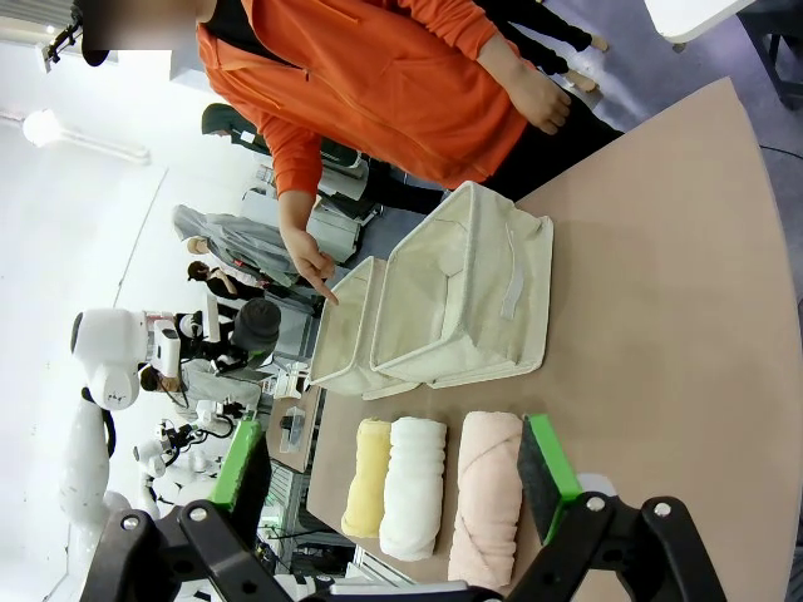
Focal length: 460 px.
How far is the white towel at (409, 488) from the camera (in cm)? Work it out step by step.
Physical size ≈ 8.1 cm
Edge pixels: (386, 486), (442, 493)
Size in pixels = √((442 − 386)² + (493 − 486)²) = 56 px
Distance from the camera = focal length × physical size ÷ size in pixels = 460 × 8.1 ÷ 56 = 66.5 cm
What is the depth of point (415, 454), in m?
0.627
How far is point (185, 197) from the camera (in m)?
5.627
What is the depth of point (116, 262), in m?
4.840
